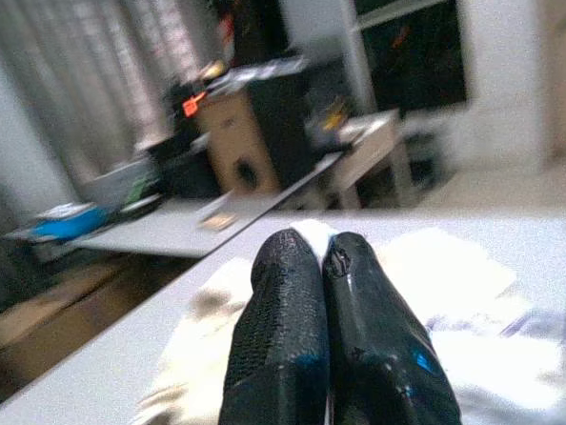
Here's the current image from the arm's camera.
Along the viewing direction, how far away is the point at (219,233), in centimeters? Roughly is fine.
105
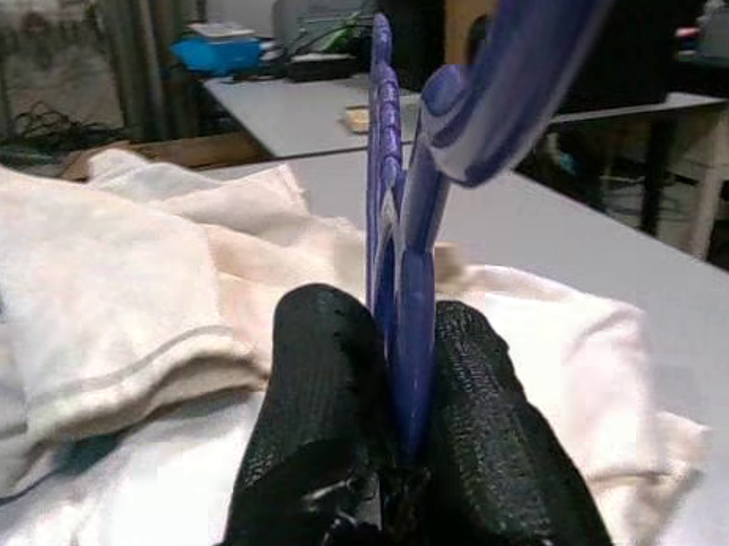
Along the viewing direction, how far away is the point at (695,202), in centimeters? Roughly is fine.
106
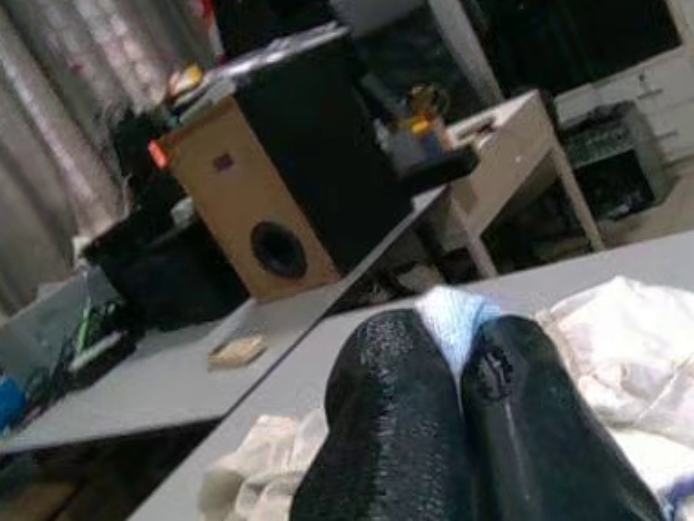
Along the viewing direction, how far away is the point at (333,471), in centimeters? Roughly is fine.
7
